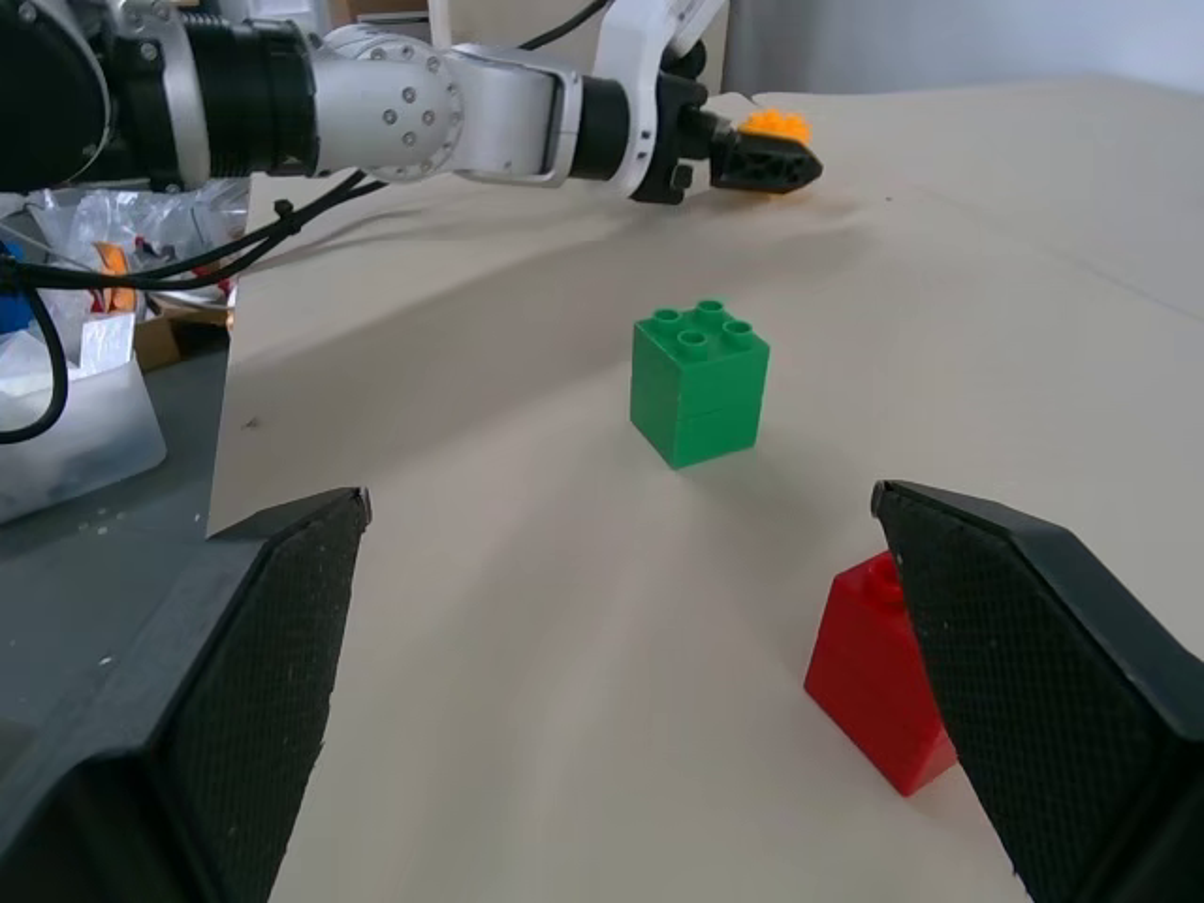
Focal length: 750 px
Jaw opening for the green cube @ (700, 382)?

0.044 m

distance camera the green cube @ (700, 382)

0.227 m

